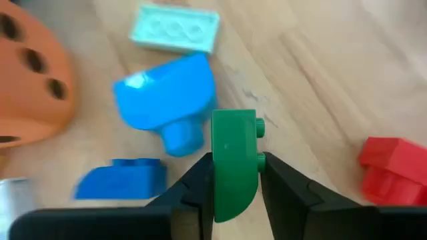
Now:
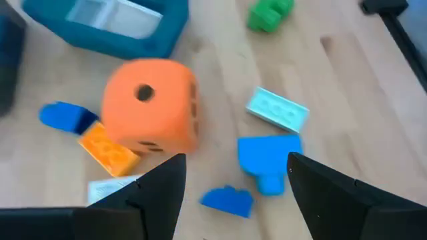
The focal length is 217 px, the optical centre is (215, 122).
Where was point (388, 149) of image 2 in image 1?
[346, 37]
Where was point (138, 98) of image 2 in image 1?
out of view
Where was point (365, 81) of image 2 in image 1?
out of view
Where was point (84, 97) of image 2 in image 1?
out of view
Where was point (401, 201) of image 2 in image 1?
on the gripper
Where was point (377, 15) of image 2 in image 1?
out of view
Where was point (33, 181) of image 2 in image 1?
out of view
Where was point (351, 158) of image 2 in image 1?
[298, 65]
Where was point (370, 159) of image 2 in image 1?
[324, 59]
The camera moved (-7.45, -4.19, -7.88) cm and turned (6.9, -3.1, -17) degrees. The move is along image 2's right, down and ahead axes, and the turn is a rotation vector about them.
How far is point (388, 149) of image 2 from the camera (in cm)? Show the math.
Match in image 1: (346, 37)
Lens distortion: small
Corrected for the turn = (346, 37) rotated by (-6.9, 3.1, 17) degrees = (374, 106)
Shift in y = 106 − 149 = -43 px
Pixels from centre = 106 − 122 = -16 px
Depth = (focal length × move down − pixels from centre × move ahead) / shift = (217 × (-4.19) − (-16) × (-7.88)) / (-43) = (-909.23 − 126.08) / (-43) = -1035.31 / (-43) = 24.1 cm
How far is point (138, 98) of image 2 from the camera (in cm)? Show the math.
Match in image 1: out of view, so can't triangulate
Estimated depth ≈ 19.3 cm
